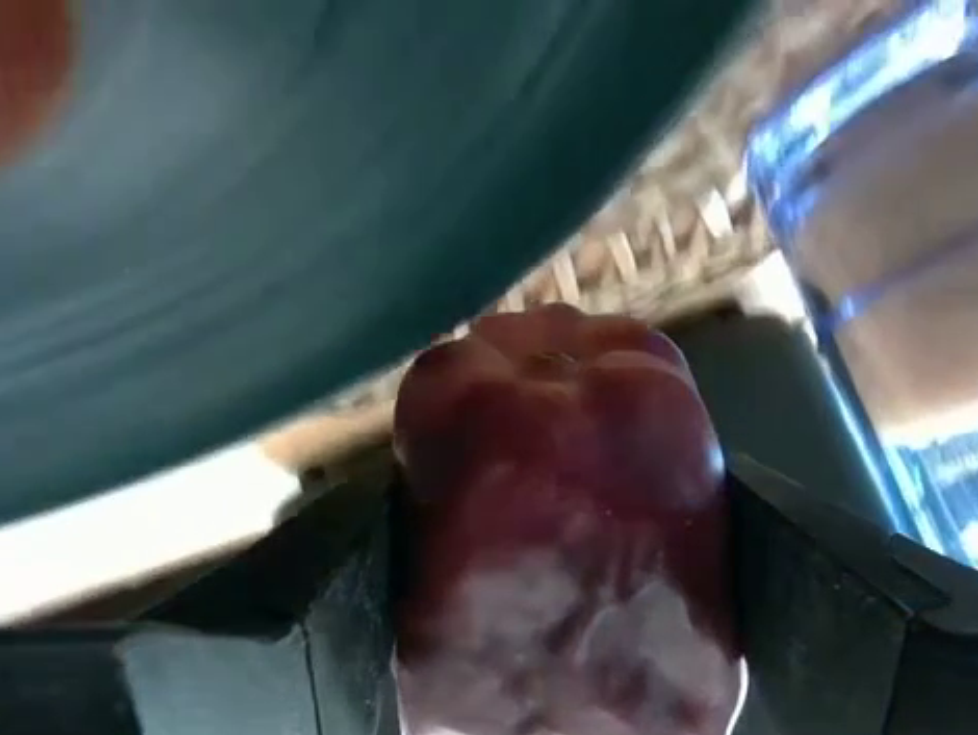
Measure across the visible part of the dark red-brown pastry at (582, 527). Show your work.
Actual span ≈ 3.9 cm
Endpoints: (416, 530), (724, 525)
Span in pixels = √((724 - 416)² + (530 - 525)²) = 308 px
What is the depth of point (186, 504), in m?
0.302
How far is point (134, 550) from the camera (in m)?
0.338
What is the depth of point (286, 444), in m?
0.265
